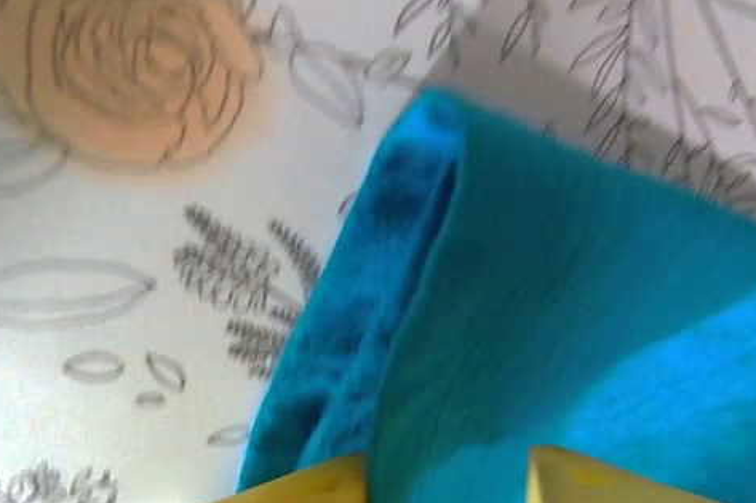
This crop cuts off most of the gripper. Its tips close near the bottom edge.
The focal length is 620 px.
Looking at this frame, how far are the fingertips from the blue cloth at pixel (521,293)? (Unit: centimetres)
3.0
